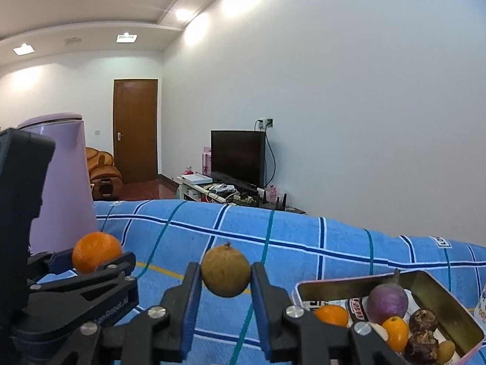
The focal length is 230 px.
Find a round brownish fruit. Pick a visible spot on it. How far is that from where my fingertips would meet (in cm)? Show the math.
Where the fingertips would meet: pixel (225, 275), depth ≈ 12.9 cm
Round brownish fruit: pixel (225, 271), depth ≈ 10.7 cm
Forward = object depth − fingertip depth = 10.7 − 12.9 = -2.2 cm
Right of the fingertips ≈ 0.0 cm
Down from the fingertips ≈ -0.8 cm
Total distance = √(forward² + right² + down²) = √((-2.2)² + 0.0² + (-0.8)²) = 2.3 cm
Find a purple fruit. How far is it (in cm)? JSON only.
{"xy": [386, 298], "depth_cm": 17.5}
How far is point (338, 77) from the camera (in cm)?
109.8
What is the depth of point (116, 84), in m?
3.510
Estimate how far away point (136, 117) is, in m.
3.928
